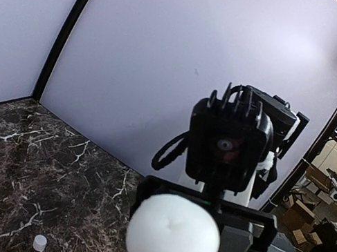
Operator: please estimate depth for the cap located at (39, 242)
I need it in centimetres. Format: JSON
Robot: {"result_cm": 34.2}
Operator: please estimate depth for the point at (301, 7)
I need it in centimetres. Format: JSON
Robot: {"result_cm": 66.2}
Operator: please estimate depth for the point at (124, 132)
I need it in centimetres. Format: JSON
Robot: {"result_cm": 85.3}
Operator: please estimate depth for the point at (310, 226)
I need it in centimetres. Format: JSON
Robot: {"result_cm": 298.9}
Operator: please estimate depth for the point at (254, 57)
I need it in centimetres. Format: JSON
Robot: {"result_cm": 73.2}
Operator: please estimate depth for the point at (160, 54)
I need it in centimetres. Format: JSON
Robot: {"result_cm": 77.9}
